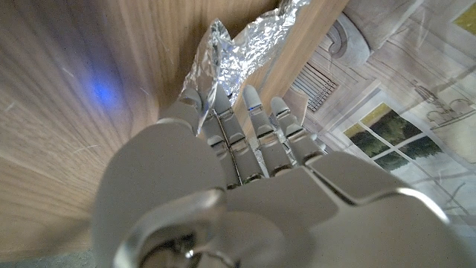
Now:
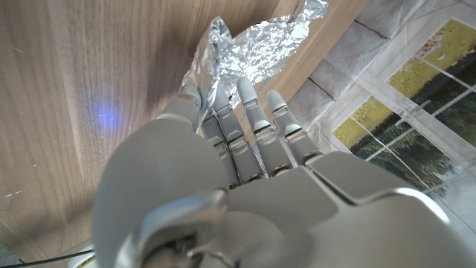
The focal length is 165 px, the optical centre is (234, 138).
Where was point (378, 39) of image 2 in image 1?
out of view
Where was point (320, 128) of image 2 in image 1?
[423, 19]
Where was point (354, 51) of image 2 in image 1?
out of view
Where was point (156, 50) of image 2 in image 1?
out of view
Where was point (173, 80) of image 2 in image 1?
out of view
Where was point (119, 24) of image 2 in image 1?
out of view
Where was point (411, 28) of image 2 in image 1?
out of view
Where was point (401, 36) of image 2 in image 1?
out of view
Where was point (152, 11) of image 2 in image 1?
out of view
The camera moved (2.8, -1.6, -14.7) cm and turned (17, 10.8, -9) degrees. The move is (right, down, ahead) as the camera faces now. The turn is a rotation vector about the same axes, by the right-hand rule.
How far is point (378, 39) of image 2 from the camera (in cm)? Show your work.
Same point in image 1: out of view, so can't triangulate
Depth: about 45.1 cm
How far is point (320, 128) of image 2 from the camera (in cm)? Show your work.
Same point in image 1: (423, 19)
Lens distortion: small, but non-square pixels can throw off triangulation
Depth: about 61.2 cm
